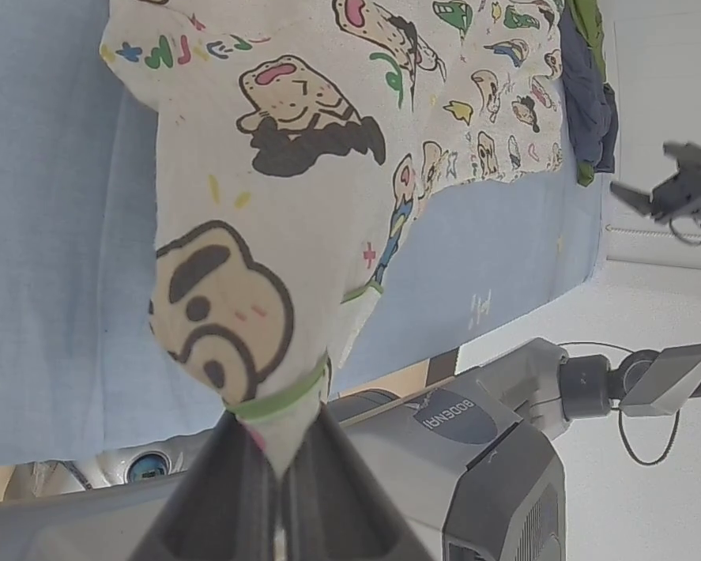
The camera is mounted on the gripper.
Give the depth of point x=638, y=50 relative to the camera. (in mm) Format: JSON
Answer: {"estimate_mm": 844}
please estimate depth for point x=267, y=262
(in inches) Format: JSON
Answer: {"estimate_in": 3.1}
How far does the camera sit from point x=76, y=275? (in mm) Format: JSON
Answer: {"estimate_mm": 126}
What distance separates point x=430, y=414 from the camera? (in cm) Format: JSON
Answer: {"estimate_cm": 32.5}
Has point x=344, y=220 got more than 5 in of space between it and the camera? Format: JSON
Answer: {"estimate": false}
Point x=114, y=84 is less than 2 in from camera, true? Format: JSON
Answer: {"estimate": false}
